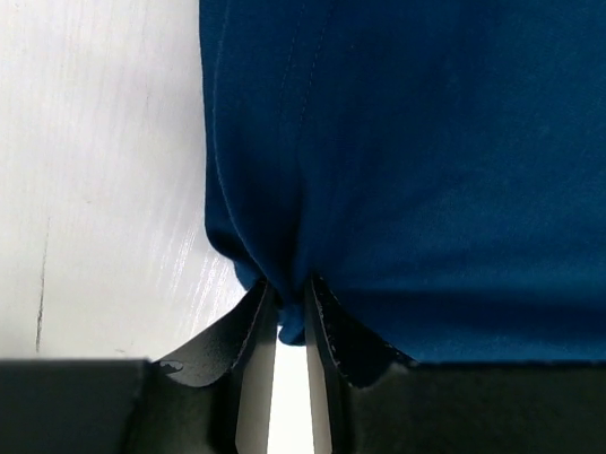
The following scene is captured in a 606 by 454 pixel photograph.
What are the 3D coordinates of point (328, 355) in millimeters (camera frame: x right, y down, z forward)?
(5, 23, 80)

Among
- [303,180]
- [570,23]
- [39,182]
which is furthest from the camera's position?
[39,182]

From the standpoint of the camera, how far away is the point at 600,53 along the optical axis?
10.0 cm

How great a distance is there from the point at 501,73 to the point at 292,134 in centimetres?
5.3

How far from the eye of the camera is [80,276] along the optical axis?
16.9 cm

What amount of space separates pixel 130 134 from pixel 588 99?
0.409ft

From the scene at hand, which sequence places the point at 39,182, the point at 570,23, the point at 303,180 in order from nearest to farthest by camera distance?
the point at 570,23, the point at 303,180, the point at 39,182

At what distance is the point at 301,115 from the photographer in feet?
0.39

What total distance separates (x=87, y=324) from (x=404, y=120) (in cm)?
14.9

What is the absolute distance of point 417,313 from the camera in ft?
0.46

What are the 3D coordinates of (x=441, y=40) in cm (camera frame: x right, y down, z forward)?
(3.3, -4.4, 10.5)

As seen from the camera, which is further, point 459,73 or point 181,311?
point 181,311

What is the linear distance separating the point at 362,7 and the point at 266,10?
23mm

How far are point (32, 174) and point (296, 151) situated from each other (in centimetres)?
9.6

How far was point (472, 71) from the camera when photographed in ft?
0.35

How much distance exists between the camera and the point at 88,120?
0.447 feet

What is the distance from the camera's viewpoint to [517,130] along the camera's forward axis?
0.11 metres

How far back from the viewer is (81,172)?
0.15m

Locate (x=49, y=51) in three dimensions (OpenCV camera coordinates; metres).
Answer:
(-0.075, -0.052, 0.128)

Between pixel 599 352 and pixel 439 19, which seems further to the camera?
pixel 599 352

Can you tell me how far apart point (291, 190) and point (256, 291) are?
0.101 feet

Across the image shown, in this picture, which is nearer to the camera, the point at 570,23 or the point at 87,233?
the point at 570,23

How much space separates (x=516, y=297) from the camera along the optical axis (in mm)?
132
